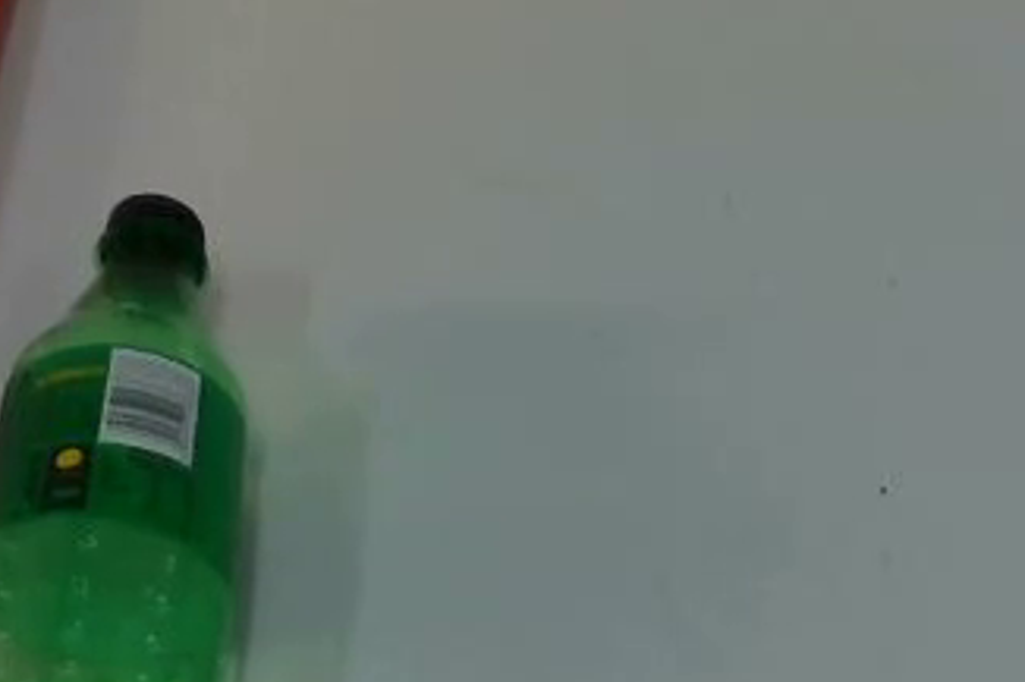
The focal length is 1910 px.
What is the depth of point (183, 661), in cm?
45.4
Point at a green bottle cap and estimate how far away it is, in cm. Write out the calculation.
Pixel: (152, 227)
Edge pixels: (108, 226), (204, 242)
Apparent size = sqrt((204 - 108)^2 + (242 - 226)^2) = 97 px
Real size ≈ 2.7 cm
Depth = focal length * real size / apparent size = 1910 * 2.7 / 97 = 53.2 cm
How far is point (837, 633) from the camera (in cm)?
50.1
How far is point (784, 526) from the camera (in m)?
0.53
